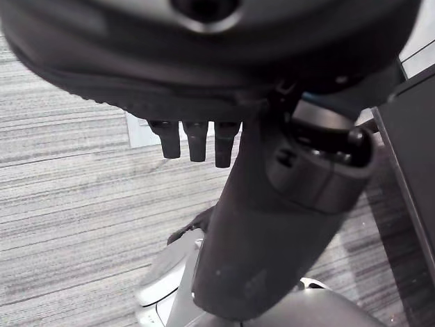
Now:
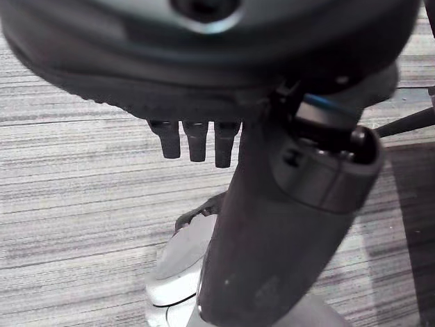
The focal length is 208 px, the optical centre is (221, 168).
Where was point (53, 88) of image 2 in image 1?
on the gripper
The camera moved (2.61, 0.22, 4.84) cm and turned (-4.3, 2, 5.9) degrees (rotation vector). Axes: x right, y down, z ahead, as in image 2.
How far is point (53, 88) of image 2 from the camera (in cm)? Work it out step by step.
Same point in image 1: it moves with the camera, so can't triangulate
Estimated depth ≈ 5.6 cm
